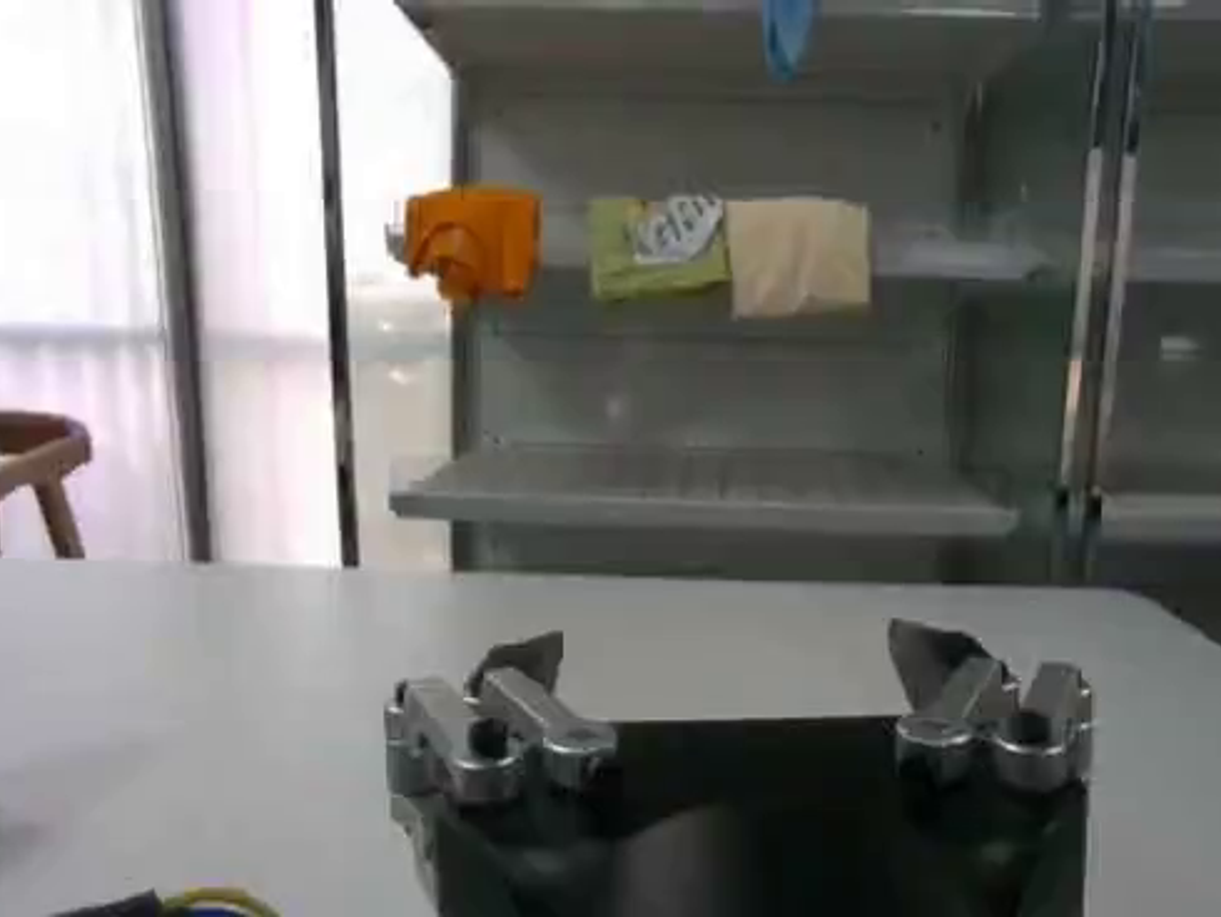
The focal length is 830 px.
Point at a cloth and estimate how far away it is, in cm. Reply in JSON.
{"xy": [798, 237], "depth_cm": 112.4}
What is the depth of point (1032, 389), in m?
1.174
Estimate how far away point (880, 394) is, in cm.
152.3
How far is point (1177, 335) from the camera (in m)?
1.466
